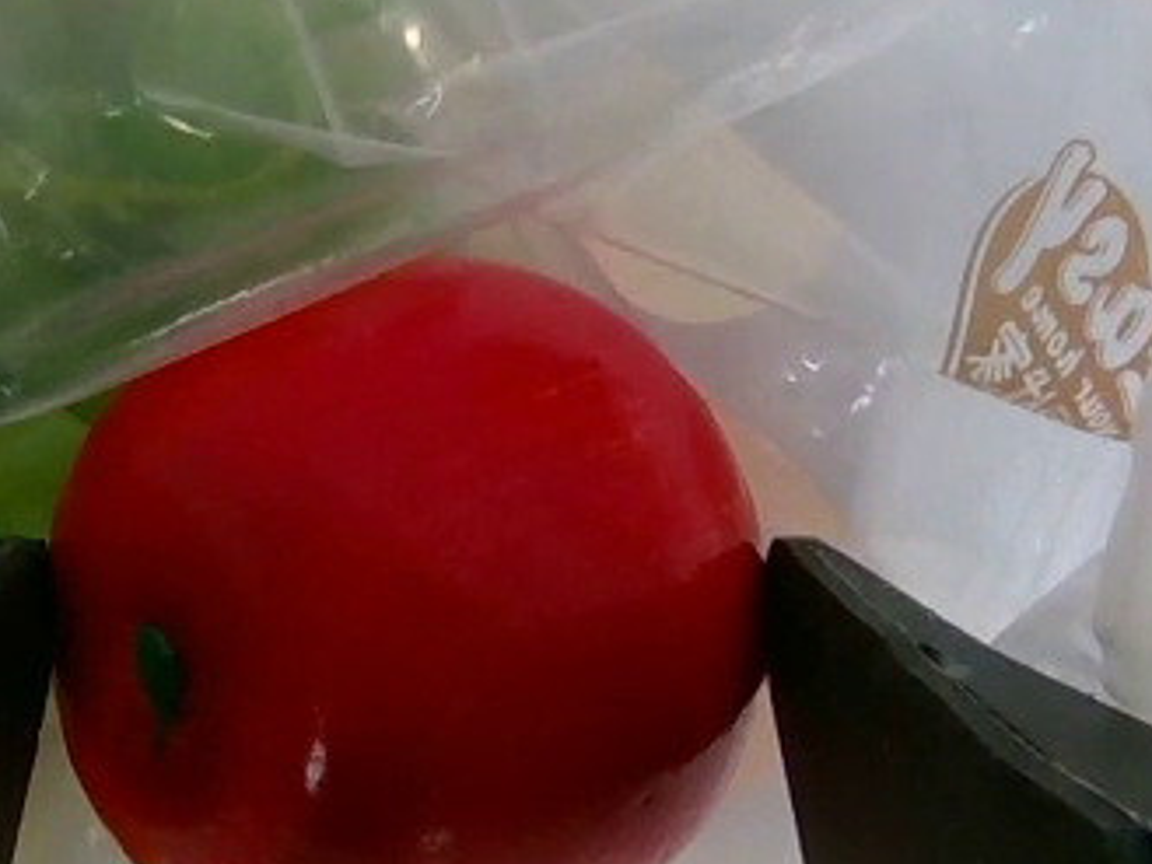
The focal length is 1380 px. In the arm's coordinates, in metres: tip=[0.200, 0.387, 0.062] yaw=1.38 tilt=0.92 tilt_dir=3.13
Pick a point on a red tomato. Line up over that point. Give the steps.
Red tomato: at (411, 582)
Spot straight below the gripper: (410, 568)
Offset right in the picture ≈ 0.006 m
Offset up in the picture ≈ 0.001 m
Picture right, in the arm's axes = (cos(yaw), sin(yaw)) = (cos(1.38), sin(1.38)) = (0.190, 0.982)
Picture up, in the arm's axes = (-sin(yaw), cos(yaw)) = (-0.982, 0.190)
Move = offset right × picture right + offset up × picture up = 0.006 × (0.190, 0.982) + 0.001 × (-0.982, 0.190) = (0.000, 0.006) m
New position = tip + move = (0.200, 0.387) + (0.000, 0.006) = (0.200, 0.393) m
Length of the move = √(0.000² + 0.006²) = 0.006 m
Lined up before the move (within 0.02 m)? 0.006 < 0.02, so yes
